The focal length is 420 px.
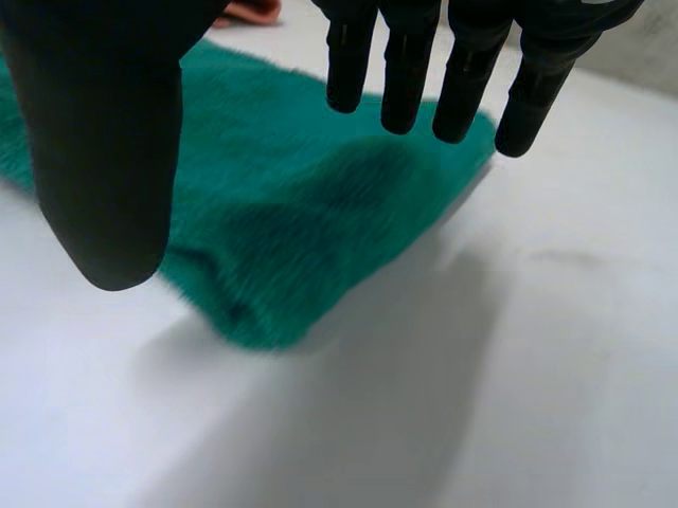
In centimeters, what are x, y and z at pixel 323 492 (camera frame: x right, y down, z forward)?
(-0.3, 6.9, 11.8)

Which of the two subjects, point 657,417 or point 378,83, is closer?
point 657,417

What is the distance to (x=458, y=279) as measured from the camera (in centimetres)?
18.9

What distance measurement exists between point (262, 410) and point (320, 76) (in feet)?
1.02

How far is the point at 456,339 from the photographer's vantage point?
0.536ft

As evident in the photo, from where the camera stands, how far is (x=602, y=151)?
337 millimetres

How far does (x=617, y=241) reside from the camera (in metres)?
0.23

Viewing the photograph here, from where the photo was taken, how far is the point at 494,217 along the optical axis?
0.23 m

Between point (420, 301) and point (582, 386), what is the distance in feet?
0.22

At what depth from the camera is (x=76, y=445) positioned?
4.76 inches

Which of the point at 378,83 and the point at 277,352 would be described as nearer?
the point at 277,352

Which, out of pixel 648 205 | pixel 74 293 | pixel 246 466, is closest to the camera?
pixel 246 466

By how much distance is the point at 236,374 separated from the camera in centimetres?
14.2

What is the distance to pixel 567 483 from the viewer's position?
125mm

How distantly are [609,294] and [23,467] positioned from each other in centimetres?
23.5

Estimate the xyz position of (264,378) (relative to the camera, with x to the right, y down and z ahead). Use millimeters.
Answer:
(-24, 44, 142)

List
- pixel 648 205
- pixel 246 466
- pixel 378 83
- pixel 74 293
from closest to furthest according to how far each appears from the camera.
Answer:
pixel 246 466 → pixel 74 293 → pixel 648 205 → pixel 378 83

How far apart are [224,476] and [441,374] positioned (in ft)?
0.26

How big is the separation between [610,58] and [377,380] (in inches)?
25.04

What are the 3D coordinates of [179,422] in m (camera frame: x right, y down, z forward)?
(-0.048, 0.053, 0.128)

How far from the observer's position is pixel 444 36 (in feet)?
1.98

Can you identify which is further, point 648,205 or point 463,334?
point 648,205

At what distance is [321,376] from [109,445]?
0.220 ft
